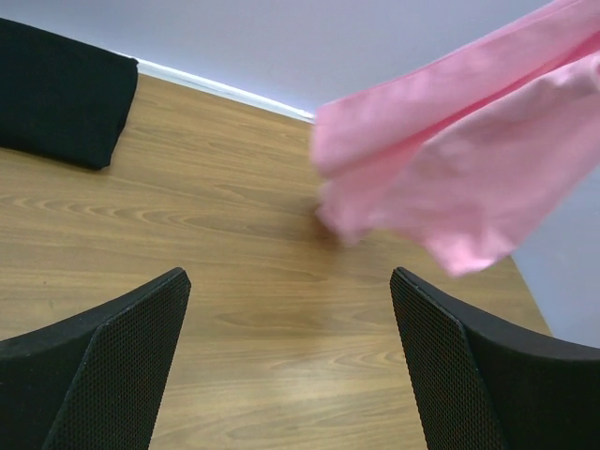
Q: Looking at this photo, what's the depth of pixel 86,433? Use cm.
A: 8 cm
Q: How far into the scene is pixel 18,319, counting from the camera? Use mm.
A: 373 mm
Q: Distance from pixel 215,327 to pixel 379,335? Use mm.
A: 263 mm
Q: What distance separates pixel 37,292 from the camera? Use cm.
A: 39 cm
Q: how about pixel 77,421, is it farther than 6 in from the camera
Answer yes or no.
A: no
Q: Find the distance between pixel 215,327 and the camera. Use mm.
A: 464 mm
